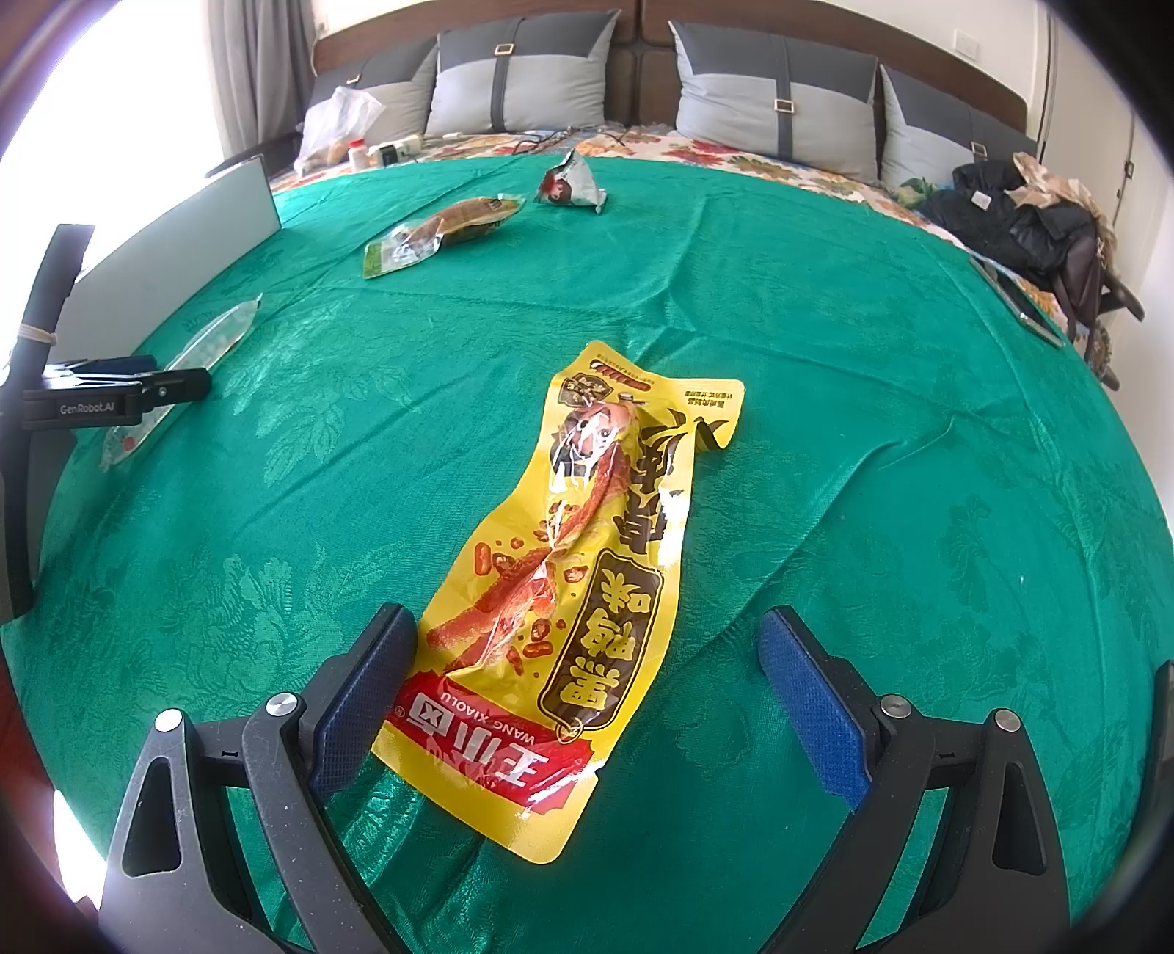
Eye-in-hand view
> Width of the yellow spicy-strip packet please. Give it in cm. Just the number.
5.8
